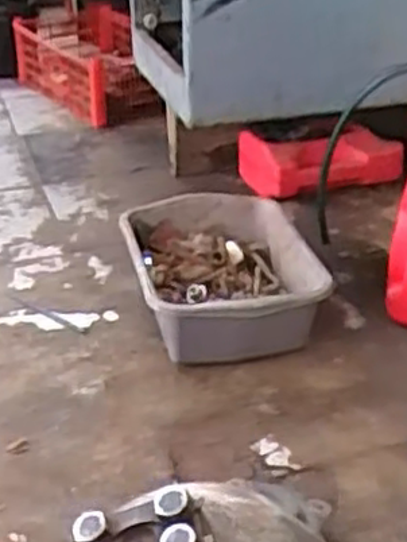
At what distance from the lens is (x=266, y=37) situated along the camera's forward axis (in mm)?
1382

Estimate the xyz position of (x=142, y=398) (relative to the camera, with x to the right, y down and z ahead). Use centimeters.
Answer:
(-8.1, 16.7, 112.8)

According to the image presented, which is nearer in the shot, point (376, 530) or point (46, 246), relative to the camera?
point (376, 530)

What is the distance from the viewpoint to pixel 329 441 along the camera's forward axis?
1075 millimetres

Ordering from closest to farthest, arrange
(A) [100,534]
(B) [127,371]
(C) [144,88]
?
1. (A) [100,534]
2. (B) [127,371]
3. (C) [144,88]

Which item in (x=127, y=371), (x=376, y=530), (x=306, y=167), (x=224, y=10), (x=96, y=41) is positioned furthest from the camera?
(x=96, y=41)

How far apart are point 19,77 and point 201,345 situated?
3.433 feet

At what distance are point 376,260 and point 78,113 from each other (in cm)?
80.6

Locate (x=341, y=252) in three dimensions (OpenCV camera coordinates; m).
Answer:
(0.234, -0.029, 1.478)

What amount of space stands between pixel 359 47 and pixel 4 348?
0.721 metres

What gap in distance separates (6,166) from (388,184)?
0.710m

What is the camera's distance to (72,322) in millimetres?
1283

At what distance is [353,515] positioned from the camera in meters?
0.970

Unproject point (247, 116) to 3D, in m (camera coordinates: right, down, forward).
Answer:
(0.072, -0.248, 1.456)

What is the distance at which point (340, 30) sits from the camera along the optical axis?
55.02 inches

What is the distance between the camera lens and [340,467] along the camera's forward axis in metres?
1.040

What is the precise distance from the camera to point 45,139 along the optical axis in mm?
1787

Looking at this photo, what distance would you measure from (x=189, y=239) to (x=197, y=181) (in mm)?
365

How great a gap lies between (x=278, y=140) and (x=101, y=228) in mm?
342

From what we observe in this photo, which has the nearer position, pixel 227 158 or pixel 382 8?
pixel 382 8

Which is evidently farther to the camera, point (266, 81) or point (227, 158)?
point (227, 158)

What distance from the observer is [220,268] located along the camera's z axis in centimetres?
126.8

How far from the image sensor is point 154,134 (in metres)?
1.802
